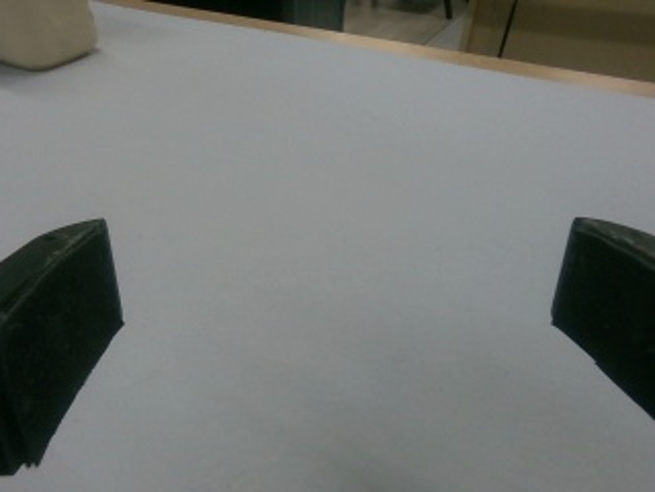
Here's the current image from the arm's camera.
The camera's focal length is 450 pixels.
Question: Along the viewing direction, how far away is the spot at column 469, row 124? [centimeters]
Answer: 30.7 centimeters.

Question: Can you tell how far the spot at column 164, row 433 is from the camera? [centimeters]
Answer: 13.8 centimeters.

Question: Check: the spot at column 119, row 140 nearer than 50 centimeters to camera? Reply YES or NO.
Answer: YES.

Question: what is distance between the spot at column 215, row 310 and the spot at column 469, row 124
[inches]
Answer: 8.7 inches.

